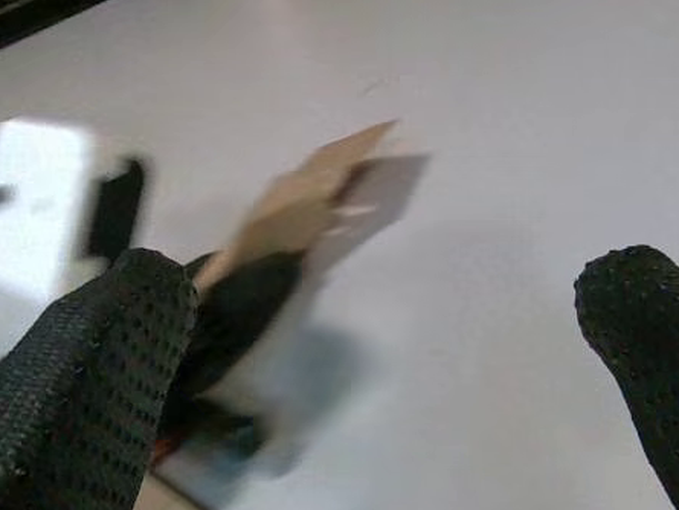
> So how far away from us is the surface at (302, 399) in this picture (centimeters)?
23.3 cm.
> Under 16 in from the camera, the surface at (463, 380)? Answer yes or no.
Yes.
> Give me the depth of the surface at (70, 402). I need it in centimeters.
6.7 cm.
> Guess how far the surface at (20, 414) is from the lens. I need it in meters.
0.064 m.
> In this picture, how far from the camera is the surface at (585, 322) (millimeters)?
104 mm.
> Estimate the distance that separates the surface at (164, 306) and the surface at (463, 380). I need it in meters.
0.144 m.
